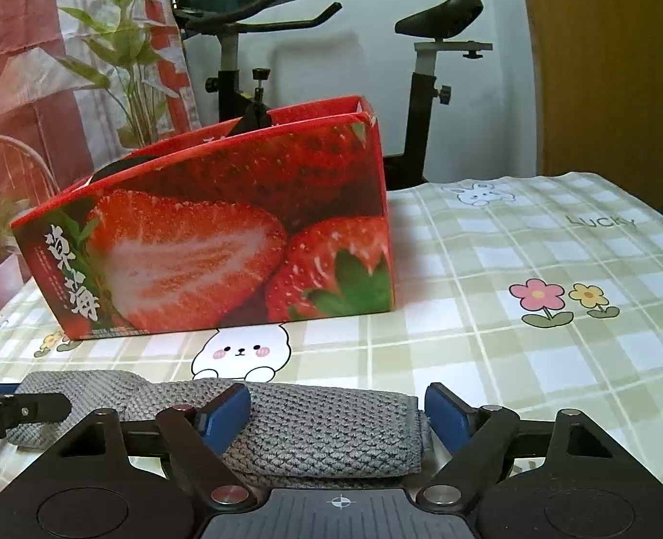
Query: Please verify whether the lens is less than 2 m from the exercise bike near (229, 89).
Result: Yes.
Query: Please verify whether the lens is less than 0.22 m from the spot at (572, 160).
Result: No.
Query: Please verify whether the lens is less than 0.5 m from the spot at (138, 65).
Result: No.
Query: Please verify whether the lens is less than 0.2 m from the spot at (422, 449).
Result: Yes.
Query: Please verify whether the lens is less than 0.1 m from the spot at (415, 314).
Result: No.
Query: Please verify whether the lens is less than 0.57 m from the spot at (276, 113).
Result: Yes.
